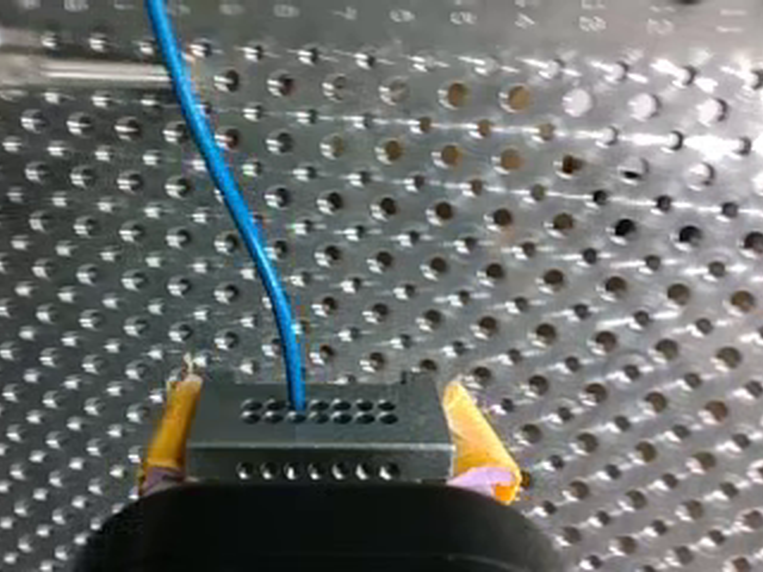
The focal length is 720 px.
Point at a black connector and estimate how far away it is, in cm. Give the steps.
Location: (320, 434)
Edge pixels: (191, 427), (447, 427)
Size in pixels = 447 − 191 = 256 px
Real size ≈ 3.9 cm
Depth = focal length × real size ÷ size in pixels = 720 × 3.9 ÷ 256 = 11.0 cm
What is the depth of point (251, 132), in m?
0.262
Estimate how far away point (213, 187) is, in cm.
27.2
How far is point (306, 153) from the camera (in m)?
0.260
